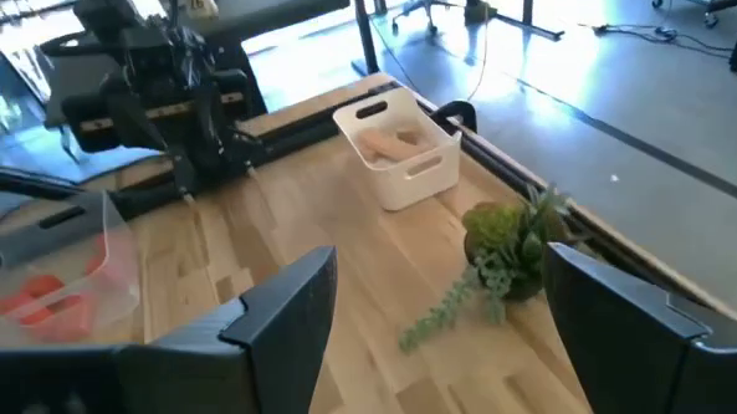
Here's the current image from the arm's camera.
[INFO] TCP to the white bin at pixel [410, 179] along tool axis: 417 mm
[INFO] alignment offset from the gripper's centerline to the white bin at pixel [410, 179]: left: 5 mm; down: 121 mm
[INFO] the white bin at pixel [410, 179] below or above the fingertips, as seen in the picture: above
